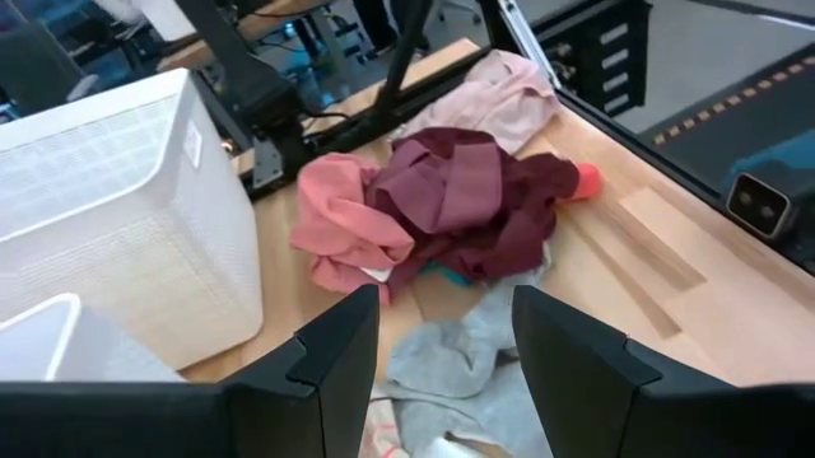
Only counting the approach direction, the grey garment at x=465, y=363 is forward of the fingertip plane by 15.7cm.
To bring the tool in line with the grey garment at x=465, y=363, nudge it right.
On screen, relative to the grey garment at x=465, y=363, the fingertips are higher.
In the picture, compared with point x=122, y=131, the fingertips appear lower.
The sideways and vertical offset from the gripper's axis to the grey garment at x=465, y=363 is 2.9cm right and 13.9cm down.
